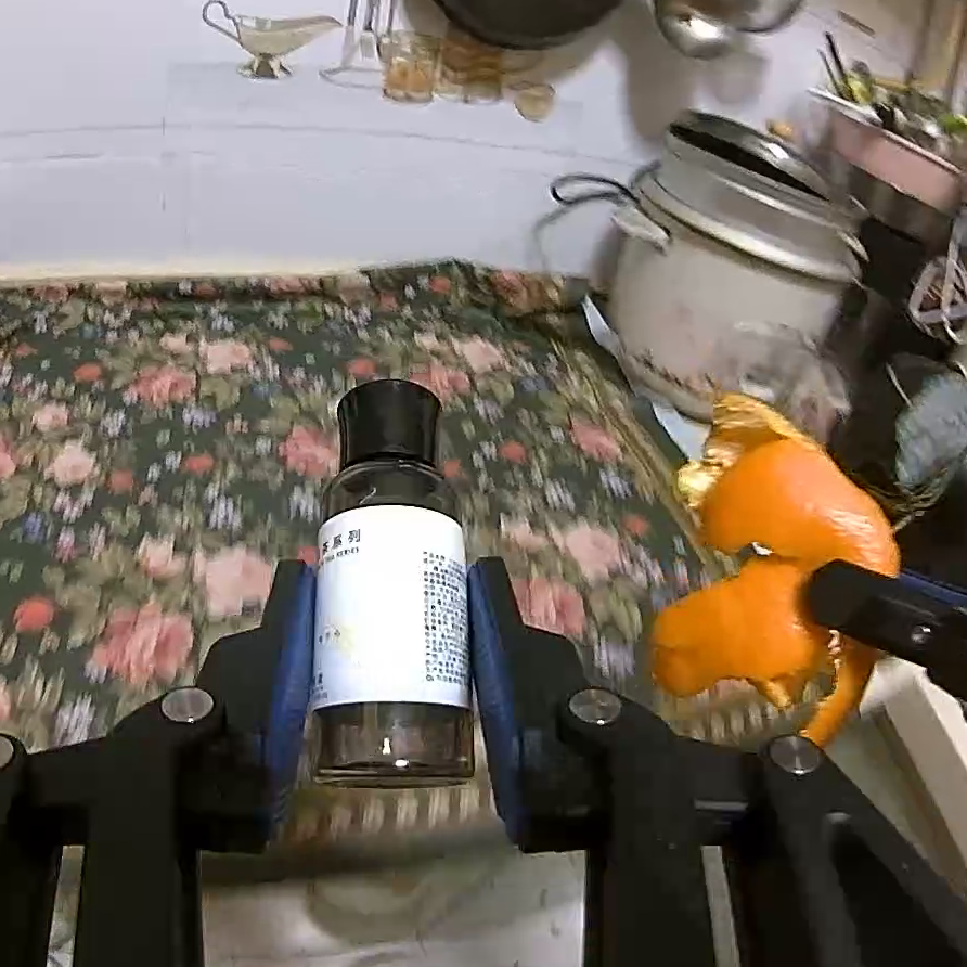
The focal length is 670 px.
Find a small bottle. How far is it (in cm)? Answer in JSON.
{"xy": [389, 699], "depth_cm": 9.7}
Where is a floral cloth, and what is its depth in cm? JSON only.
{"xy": [100, 464], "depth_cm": 47.9}
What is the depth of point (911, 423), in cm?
43.0
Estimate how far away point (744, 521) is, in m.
0.17
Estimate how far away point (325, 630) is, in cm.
10.6
